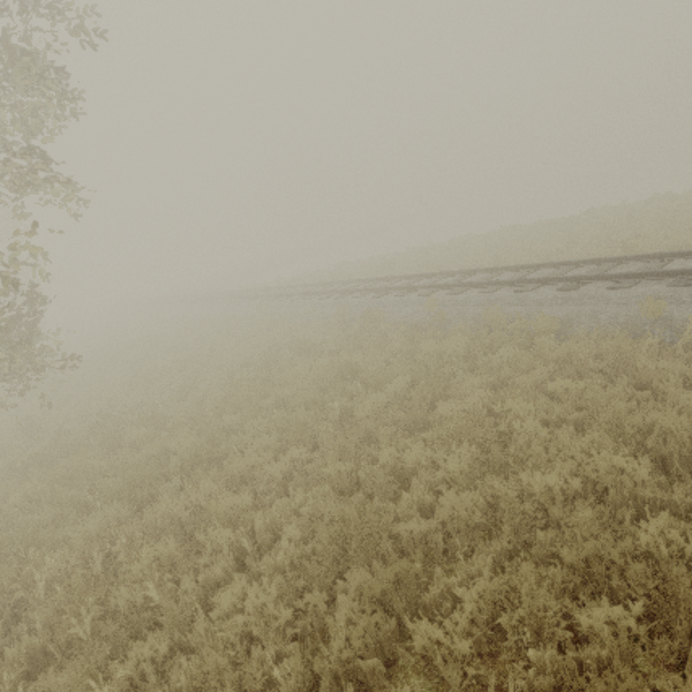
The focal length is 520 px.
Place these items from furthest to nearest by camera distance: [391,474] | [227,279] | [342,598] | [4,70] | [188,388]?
[227,279]
[188,388]
[4,70]
[391,474]
[342,598]

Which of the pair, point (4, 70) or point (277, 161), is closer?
point (4, 70)

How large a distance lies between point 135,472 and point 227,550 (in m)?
3.17

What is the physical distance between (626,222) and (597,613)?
18766 mm

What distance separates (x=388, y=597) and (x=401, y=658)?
0.48 m

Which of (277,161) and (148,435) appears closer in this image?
(148,435)

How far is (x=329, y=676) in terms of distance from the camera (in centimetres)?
454

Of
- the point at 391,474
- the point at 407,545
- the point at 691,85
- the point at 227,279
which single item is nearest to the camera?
the point at 407,545

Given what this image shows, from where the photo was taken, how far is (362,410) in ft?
29.7

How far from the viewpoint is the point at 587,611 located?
4283mm

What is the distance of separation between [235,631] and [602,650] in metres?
3.06

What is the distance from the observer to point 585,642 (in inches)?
168

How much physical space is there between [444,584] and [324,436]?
420 centimetres

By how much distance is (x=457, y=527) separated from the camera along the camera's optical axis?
567 cm

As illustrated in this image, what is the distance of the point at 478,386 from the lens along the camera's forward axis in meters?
9.05

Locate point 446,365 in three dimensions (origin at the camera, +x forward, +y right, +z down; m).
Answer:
(10.56, 2.06, 0.35)

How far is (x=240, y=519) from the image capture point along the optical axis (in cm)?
712

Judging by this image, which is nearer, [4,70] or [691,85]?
[4,70]

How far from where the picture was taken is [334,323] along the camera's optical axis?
16096 millimetres

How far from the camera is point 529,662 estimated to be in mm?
4364
